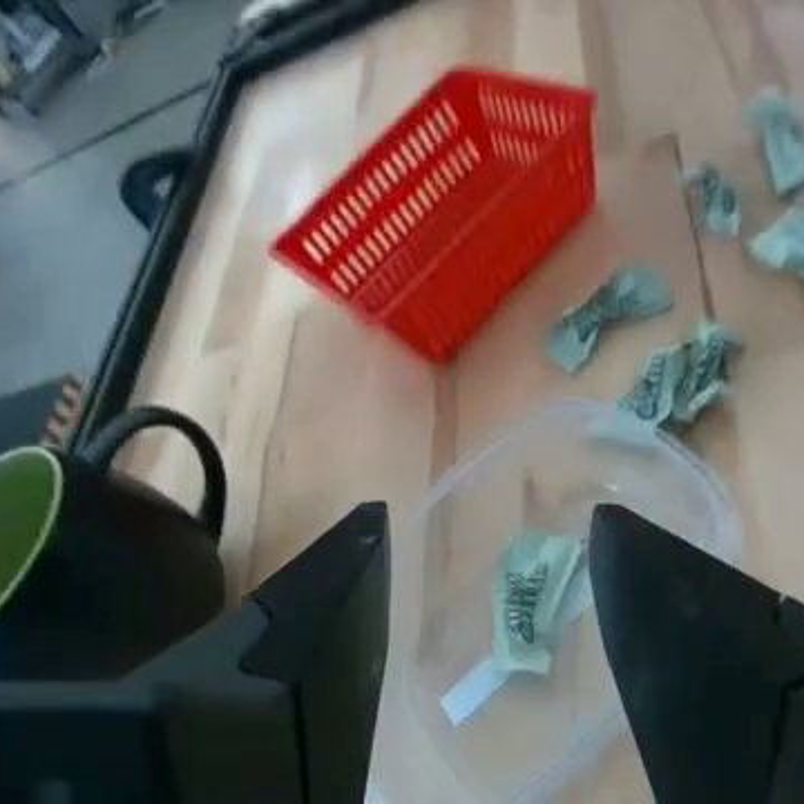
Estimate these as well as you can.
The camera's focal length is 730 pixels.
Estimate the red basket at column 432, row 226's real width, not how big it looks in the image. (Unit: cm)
16.1
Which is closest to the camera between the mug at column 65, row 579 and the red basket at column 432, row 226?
mug
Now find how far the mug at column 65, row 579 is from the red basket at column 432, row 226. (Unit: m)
0.267
